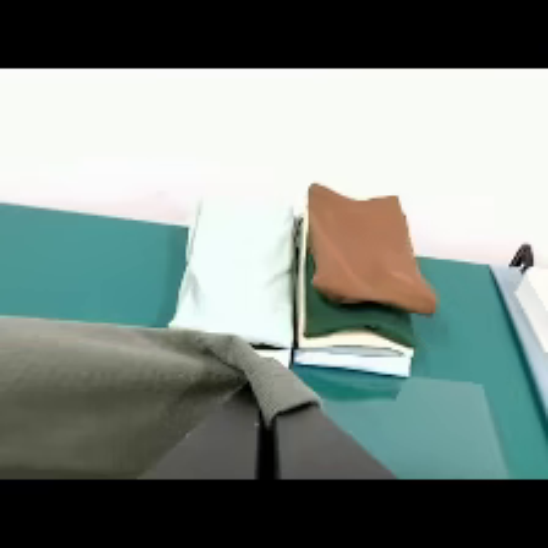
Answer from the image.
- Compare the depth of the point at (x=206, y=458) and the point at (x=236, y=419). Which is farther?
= point at (x=236, y=419)
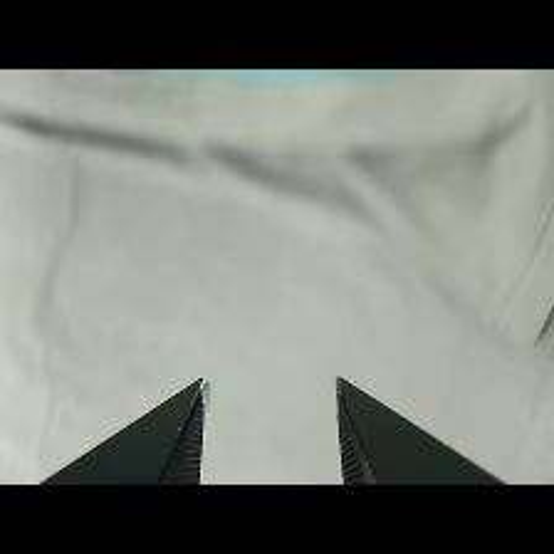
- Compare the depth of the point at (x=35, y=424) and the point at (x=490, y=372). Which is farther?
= point at (x=35, y=424)
